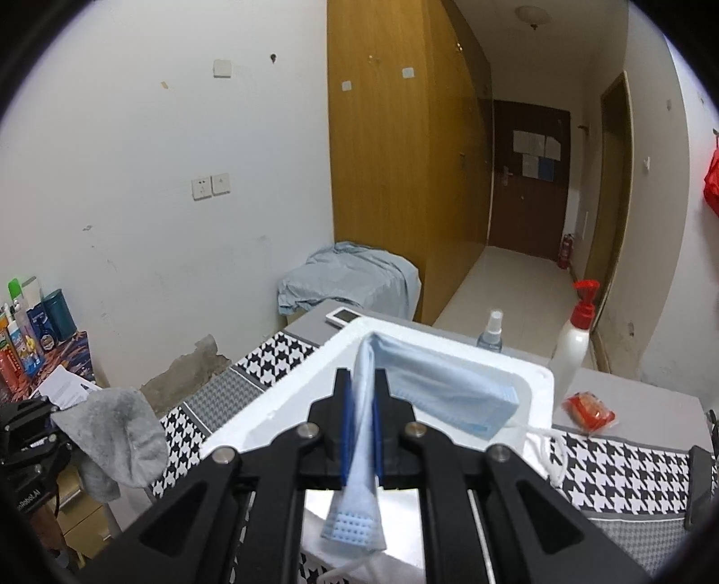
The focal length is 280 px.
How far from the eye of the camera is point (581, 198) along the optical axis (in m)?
2.340

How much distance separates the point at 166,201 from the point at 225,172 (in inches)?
10.97

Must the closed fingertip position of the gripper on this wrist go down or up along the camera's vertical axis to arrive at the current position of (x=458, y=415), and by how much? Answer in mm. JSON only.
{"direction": "down", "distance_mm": 26}

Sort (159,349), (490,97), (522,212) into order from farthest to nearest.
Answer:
(522,212) → (490,97) → (159,349)

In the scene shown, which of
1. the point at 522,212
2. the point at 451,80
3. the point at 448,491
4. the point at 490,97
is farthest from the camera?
the point at 522,212

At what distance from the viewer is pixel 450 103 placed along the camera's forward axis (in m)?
1.247

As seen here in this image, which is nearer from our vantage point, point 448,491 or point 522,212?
point 448,491

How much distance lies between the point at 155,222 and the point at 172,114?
1.357ft

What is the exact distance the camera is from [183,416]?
1.048 ft

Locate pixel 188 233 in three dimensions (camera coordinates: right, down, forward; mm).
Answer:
(-658, -274, 878)

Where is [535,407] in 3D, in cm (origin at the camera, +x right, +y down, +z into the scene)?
(11.1, 6.5, 14.0)

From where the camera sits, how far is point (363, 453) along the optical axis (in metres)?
0.082

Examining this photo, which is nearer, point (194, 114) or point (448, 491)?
point (448, 491)

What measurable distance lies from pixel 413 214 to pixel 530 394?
1.289m

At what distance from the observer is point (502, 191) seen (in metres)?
3.028

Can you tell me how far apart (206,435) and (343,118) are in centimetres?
153.6

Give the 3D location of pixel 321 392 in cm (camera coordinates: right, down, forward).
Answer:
(-2.8, 6.3, 19.1)

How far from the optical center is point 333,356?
0.658 feet

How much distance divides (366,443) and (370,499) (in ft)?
0.066

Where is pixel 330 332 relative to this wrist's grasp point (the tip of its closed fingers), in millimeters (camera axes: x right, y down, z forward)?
(-57, 13, 382)

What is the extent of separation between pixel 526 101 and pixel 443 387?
3.929m

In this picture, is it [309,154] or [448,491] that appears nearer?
[448,491]

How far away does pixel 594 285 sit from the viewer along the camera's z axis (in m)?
0.211

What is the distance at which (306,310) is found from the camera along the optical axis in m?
1.224

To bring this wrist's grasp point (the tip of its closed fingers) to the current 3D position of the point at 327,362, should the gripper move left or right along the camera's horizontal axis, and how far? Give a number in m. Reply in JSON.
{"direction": "left", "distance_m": 0.025}

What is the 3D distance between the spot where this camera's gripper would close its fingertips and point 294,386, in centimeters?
6.5

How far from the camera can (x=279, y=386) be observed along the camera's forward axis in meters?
0.173
